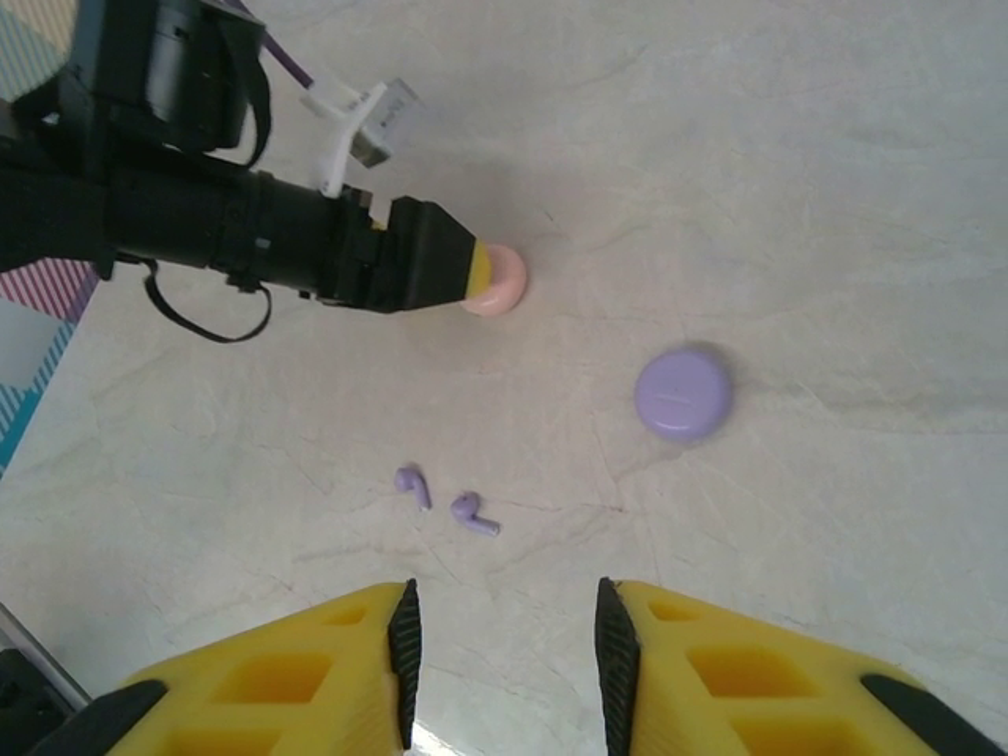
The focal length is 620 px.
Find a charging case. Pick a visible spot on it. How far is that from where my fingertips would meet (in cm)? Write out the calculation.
Where the fingertips would meet: at (506, 613), depth ≈ 9.3 cm
Charging case: at (682, 392), depth ≈ 32.0 cm
Forward = object depth - fingertip depth = 32.0 - 9.3 = 22.7 cm
Right of the fingertips ≈ 9.5 cm
Down from the fingertips ≈ -2.8 cm
Distance = sqrt(forward^2 + right^2 + down^2) = sqrt(22.7^2 + 9.5^2 + (-2.8)^2) = 24.8 cm
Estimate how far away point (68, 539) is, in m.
0.550
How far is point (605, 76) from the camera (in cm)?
43.5
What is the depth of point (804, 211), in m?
0.341
